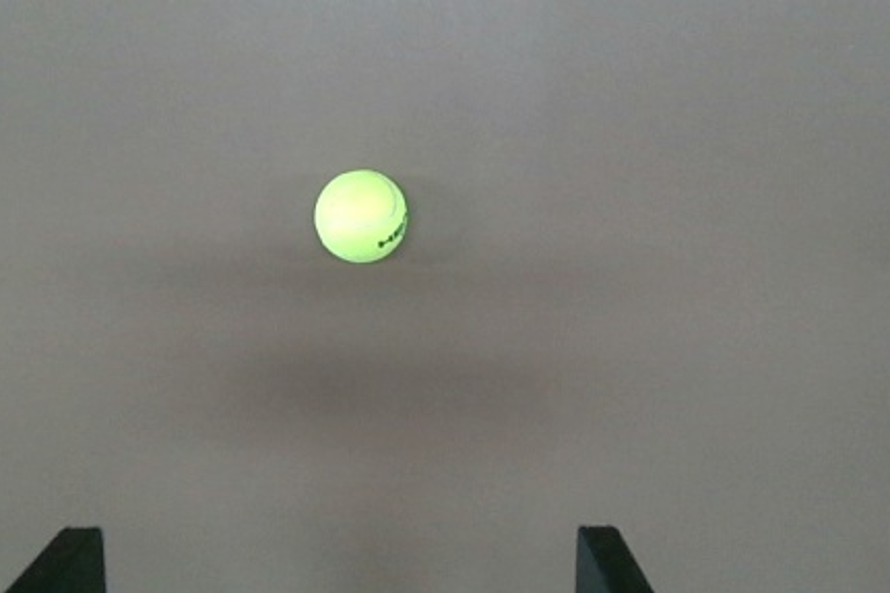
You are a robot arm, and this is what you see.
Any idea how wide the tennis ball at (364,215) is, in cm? Approximately 6.5 centimeters.
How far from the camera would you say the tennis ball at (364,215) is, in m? Approximately 0.548 meters.
